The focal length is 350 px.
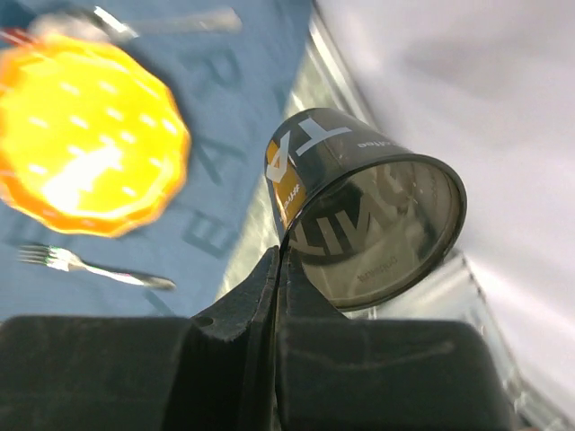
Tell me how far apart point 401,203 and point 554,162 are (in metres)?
0.13

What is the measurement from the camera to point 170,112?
367 millimetres

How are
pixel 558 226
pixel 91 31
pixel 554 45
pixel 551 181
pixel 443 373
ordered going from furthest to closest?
pixel 91 31 > pixel 558 226 > pixel 551 181 > pixel 554 45 > pixel 443 373

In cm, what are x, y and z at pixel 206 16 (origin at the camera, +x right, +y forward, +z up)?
(-9.2, 36.7, 20.6)

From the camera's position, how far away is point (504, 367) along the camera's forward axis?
0.57 metres

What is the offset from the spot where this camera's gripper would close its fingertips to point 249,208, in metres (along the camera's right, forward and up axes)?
(-0.049, 0.277, 0.024)

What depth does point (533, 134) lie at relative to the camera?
0.23 metres

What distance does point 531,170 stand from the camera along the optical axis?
25.1cm

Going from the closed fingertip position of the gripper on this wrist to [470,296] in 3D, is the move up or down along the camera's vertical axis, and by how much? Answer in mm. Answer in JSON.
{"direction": "down", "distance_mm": 105}

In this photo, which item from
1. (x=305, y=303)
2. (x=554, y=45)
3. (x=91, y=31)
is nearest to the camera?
(x=305, y=303)

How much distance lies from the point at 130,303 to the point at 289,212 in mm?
365

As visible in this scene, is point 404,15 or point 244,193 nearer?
point 404,15

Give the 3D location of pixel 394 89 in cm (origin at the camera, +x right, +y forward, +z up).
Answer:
(10.4, 36.3, 12.8)

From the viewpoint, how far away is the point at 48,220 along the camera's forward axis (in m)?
0.37

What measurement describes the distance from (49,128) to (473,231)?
477 millimetres

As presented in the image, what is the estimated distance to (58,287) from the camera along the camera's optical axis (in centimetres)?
40.3

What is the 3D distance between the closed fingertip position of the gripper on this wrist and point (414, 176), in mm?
74

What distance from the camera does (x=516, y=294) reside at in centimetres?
41.2

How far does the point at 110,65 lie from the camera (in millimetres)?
350

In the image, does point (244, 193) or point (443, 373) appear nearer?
point (443, 373)

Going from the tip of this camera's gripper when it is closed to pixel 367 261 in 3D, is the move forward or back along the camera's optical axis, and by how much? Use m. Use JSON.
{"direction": "forward", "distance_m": 0.033}

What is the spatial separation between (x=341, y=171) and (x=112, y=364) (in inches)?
4.02

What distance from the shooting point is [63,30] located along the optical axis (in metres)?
0.33

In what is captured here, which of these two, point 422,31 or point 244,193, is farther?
point 244,193

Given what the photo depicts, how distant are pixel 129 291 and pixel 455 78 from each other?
1.329 ft

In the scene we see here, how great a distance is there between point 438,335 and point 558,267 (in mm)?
339

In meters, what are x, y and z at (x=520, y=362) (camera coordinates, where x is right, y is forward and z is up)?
(0.355, 0.548, -0.233)
